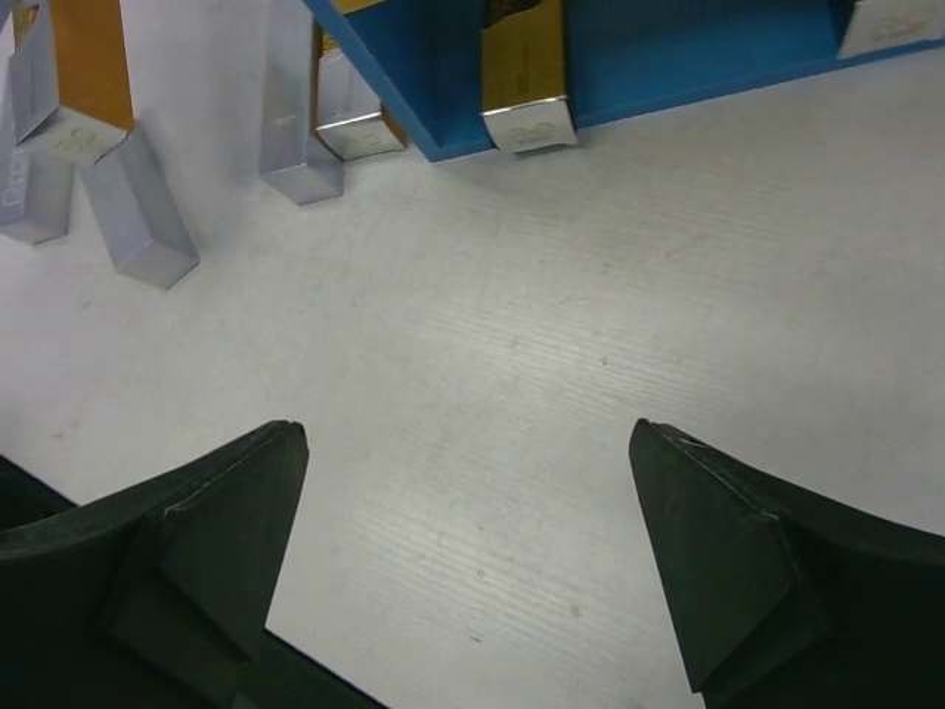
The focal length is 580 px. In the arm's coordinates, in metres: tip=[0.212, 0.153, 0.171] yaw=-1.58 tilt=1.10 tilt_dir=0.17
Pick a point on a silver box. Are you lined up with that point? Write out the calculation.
Silver box: at (136, 213)
Where the gripper would land if it went straight down: (570, 450)
Gap right in the image ≈ -0.296 m
Gap up in the image ≈ 0.164 m
Image right, in the arm's axes = (cos(yaw), sin(yaw)) = (cos(-1.58), sin(-1.58)) = (-0.009, -1.000)
Image up, in the arm's axes = (-sin(yaw), cos(yaw)) = (1.000, -0.009)
Move = gap right · image right + gap up · image up = -0.296 · (-0.009, -1.000) + 0.164 · (1.000, -0.009) = (0.167, 0.295) m
Goal = tip + move = (0.212, 0.153) + (0.167, 0.295) = (0.379, 0.448) m
Distance to move = √(0.167² + 0.295²) = 0.339 m
Lined up (within 0.02 m)? 0.339 ≥ 0.02, so no
